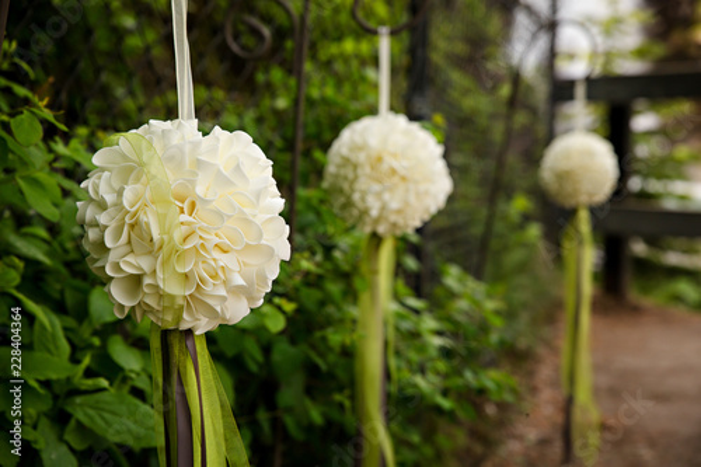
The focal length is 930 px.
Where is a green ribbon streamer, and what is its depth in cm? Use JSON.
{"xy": [579, 335], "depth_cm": 178.3}
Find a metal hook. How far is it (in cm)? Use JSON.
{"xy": [553, 27], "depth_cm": 188.2}
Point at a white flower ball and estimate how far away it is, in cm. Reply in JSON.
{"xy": [206, 225], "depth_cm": 83.2}
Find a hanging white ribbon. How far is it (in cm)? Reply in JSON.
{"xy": [384, 70], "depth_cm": 118.1}
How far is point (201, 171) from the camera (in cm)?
83.6
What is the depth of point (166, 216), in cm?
82.3
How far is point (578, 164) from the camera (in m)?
1.70
